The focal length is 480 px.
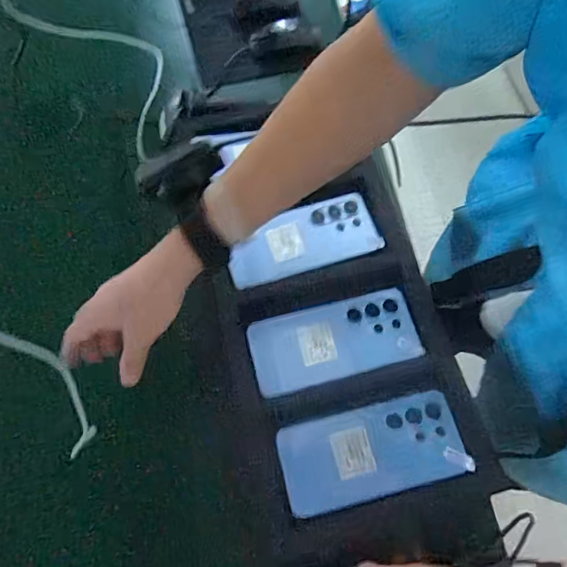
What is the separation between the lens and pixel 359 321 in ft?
1.648

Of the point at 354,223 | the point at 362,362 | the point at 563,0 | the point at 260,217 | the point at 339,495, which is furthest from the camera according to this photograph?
the point at 354,223

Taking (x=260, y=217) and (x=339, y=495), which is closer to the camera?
(x=260, y=217)

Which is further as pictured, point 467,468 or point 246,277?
point 246,277

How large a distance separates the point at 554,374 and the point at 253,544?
0.301 meters

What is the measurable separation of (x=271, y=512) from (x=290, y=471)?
3.9 centimetres

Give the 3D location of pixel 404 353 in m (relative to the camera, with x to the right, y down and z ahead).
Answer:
(0.122, 0.071, 0.485)

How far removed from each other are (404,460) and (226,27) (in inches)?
25.96

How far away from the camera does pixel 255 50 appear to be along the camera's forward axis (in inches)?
28.82

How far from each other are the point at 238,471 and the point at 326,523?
0.297ft

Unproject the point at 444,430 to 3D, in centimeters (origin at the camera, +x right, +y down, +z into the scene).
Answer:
(15.2, 13.9, 45.7)

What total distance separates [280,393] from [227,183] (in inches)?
8.57

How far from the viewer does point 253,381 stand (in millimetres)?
479

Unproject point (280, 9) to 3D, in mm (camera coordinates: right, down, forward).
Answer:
(-4, -434, 755)

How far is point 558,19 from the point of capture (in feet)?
0.773

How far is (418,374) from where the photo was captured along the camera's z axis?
47.6 centimetres

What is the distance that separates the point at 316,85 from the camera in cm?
34.9

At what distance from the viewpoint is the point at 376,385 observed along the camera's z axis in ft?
1.561

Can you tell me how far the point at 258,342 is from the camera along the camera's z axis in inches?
19.41

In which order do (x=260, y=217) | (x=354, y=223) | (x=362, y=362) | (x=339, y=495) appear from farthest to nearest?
(x=354, y=223) > (x=362, y=362) > (x=339, y=495) > (x=260, y=217)

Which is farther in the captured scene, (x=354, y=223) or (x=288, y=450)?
(x=354, y=223)

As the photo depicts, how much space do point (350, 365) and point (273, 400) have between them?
0.276 feet

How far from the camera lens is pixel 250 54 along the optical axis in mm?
729
